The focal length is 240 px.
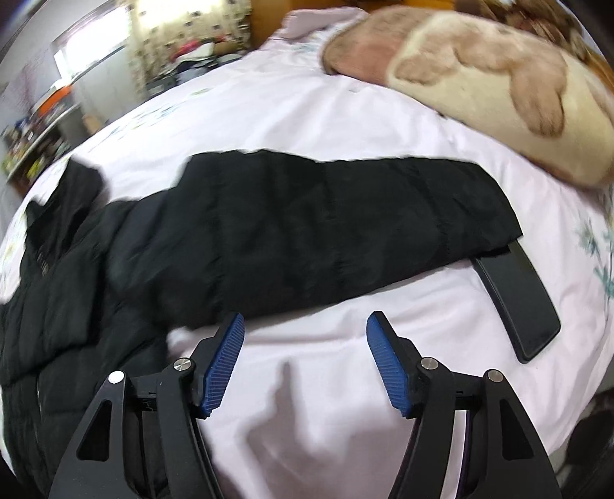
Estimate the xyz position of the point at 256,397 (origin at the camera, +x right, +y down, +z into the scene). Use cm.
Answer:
(-3.4, 10.0, 13.8)

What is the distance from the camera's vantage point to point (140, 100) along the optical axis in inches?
46.20

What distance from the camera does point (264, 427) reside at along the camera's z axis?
0.403 ft

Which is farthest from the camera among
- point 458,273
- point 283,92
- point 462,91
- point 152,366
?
point 283,92

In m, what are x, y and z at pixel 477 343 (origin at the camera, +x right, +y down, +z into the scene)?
(0.129, 0.070, 0.138)

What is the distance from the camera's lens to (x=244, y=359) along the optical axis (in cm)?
15.8

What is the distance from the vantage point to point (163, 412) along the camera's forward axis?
0.153 ft

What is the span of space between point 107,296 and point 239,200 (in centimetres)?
16.5

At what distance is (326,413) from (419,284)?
4.68 inches

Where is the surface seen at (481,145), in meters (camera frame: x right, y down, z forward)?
(0.247, -0.149, 0.250)

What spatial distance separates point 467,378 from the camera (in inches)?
2.52

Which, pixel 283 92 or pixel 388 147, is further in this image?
pixel 283 92

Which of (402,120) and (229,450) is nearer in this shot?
(229,450)

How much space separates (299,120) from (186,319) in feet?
1.030

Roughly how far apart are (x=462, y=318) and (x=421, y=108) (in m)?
0.335

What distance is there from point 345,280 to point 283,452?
5.09 inches

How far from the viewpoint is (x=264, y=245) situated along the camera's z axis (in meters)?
0.165

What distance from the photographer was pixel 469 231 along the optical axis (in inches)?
7.23

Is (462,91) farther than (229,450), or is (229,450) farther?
(462,91)

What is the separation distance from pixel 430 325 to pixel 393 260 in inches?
2.28

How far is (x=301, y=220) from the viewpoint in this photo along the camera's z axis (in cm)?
18.6

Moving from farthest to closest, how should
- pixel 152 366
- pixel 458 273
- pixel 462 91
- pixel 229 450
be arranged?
1. pixel 462 91
2. pixel 458 273
3. pixel 152 366
4. pixel 229 450

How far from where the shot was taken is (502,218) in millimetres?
185
